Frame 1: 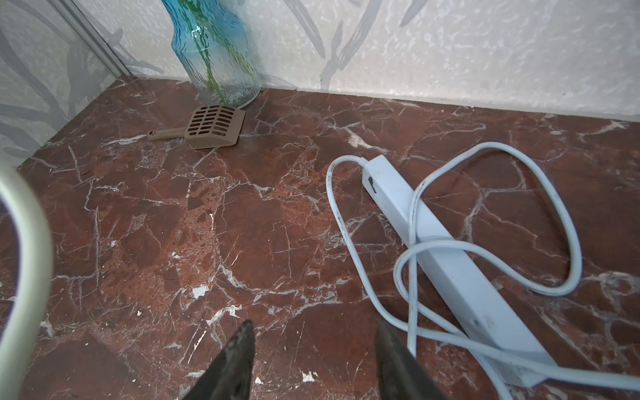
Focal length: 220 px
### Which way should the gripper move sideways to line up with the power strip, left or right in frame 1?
Right.

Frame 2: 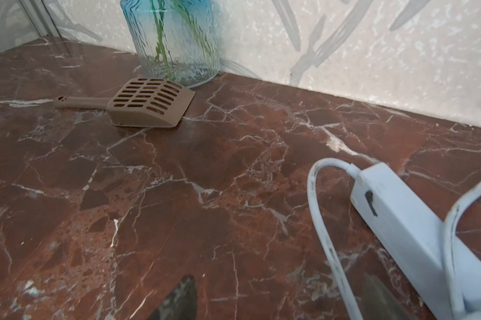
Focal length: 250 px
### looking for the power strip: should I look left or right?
Right.

